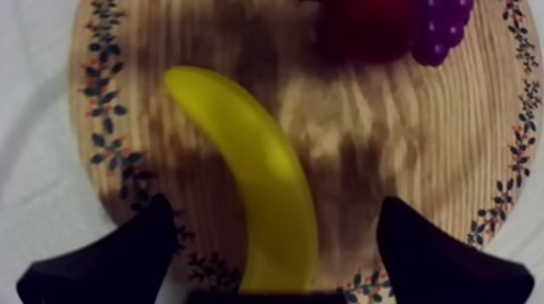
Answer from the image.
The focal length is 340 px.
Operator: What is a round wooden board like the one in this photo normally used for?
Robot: Serving or cutting food
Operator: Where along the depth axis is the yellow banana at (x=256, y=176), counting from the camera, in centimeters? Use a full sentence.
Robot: The yellow banana at (x=256, y=176) sits 14.6 centimetres from the camera.
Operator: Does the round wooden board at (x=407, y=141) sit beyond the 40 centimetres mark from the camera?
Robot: No
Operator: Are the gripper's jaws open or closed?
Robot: The gripper's jaws are open.
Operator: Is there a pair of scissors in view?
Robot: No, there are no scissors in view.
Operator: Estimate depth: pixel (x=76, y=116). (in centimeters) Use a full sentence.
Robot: In this image, the depth of pixel (x=76, y=116) is roughly 15.9 centimetres.
